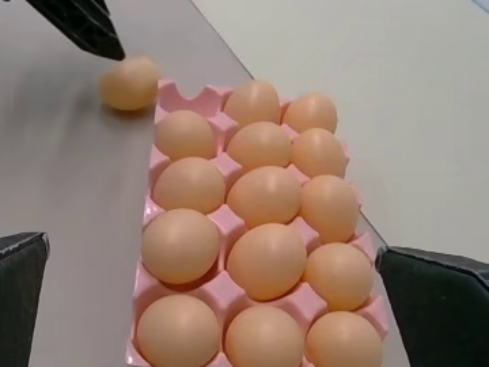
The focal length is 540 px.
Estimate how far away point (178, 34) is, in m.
0.51
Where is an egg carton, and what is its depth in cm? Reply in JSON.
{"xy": [216, 287], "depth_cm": 28.5}
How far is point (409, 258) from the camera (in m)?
0.09
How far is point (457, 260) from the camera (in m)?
0.08
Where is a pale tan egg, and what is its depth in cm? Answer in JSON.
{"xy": [177, 337], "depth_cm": 25.9}
